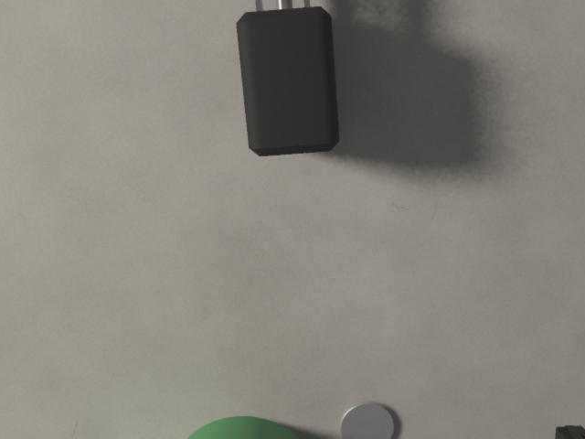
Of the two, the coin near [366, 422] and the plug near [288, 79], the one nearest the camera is the plug.
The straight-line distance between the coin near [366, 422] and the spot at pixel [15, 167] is 14.4 cm.
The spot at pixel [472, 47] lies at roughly 19.4 cm from the camera.
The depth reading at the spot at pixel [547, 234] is 20.8 cm.
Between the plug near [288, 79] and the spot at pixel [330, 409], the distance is 11.9 cm.
